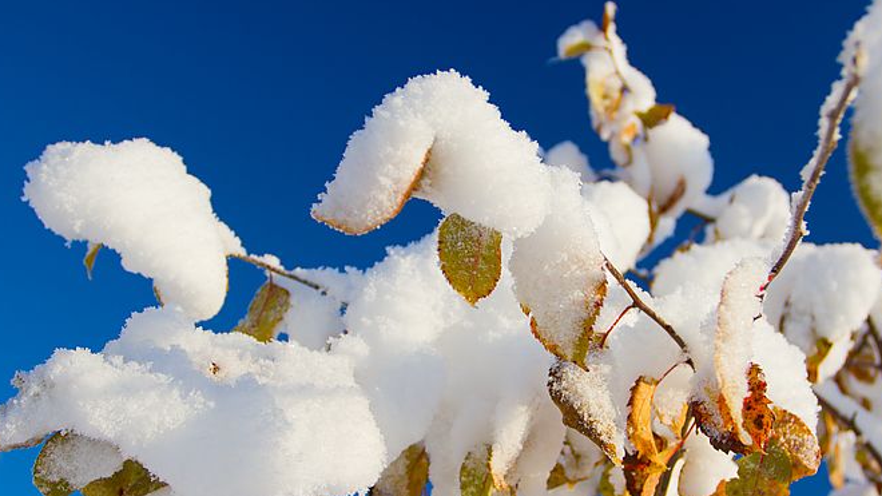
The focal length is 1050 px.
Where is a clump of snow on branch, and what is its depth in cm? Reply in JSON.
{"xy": [136, 215], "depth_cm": 32.5}
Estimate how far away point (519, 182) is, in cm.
29.8
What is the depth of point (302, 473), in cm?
30.6
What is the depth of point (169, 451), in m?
0.312
